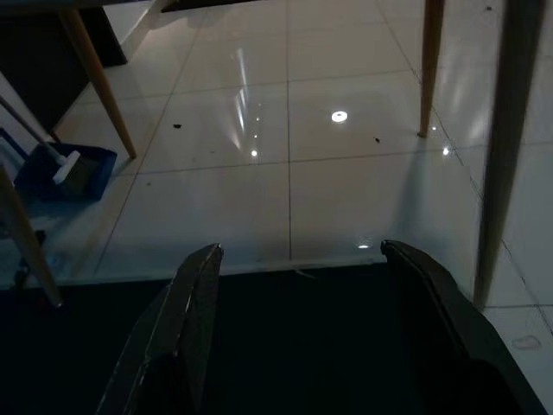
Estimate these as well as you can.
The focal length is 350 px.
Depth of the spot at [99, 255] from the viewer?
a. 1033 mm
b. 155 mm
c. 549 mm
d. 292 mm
a

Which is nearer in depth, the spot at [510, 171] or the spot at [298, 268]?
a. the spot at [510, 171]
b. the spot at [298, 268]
a

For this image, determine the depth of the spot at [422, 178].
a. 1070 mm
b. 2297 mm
a

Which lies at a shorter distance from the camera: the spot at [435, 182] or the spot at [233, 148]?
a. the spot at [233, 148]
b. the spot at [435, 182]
b

